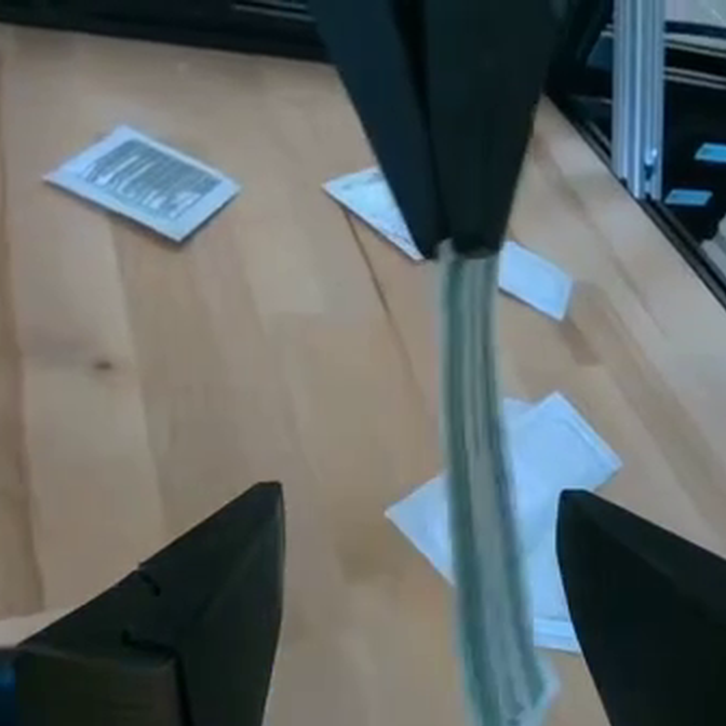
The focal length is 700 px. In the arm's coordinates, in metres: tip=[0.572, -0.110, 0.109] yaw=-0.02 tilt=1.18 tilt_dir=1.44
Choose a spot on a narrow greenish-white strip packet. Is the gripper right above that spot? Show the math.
Narrow greenish-white strip packet: at (480, 487)
Where the gripper would land: (431, 516)
Gap right in the image ≈ 0.002 m
Gap up in the image ≈ -0.005 m, ignoring height (the point only appears above the landing spot because of the viewpoint)
Image right, in the arm's axes = (cos(yaw), sin(yaw)) = (cos(-0.02), sin(-0.02)) = (1.000, -0.020)
Image up, in the arm's axes = (-sin(yaw), cos(yaw)) = (0.020, 1.000)
Move = gap right * image right + gap up * image up = 0.002 * (1.000, -0.020) + (-0.005) * (0.020, 1.000) = (0.002, -0.005) m
Target = tip + move = (0.572, -0.110) + (0.002, -0.005) = (0.574, -0.115) m
Distance to move = sqrt(0.002^2 + (-0.005)^2) = 0.005 m
Lined up (within 0.02 m)? 0.005 < 0.02, so yes
